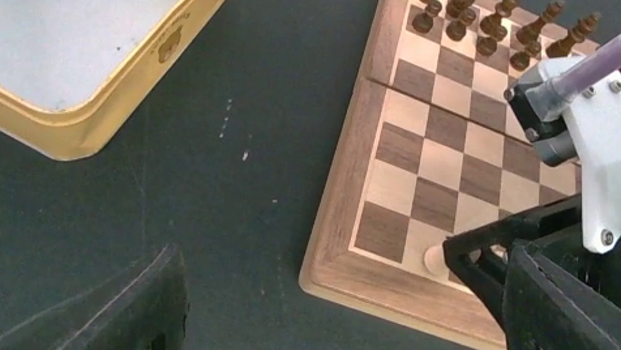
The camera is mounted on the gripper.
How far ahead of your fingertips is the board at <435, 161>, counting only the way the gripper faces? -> 8.8 in
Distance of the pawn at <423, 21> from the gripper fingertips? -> 12.6 in
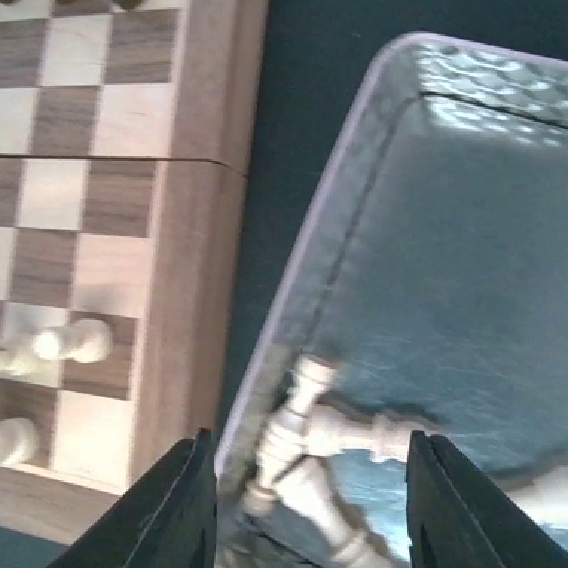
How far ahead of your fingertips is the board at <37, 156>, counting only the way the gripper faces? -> 6.0 in
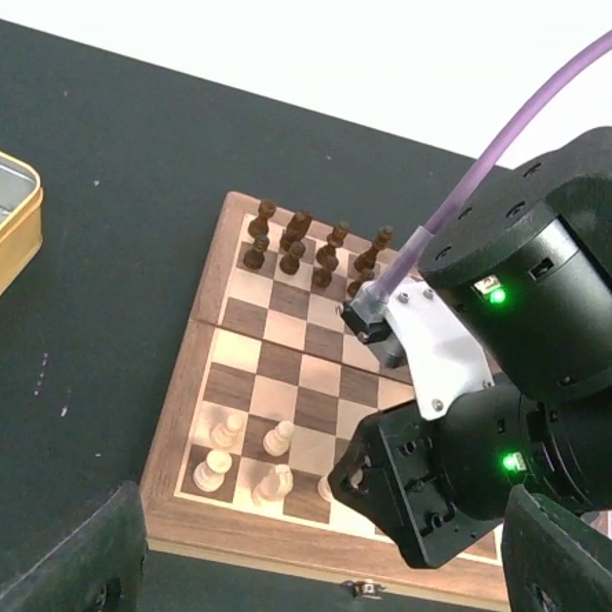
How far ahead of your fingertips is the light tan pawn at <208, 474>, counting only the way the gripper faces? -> 6.5 in
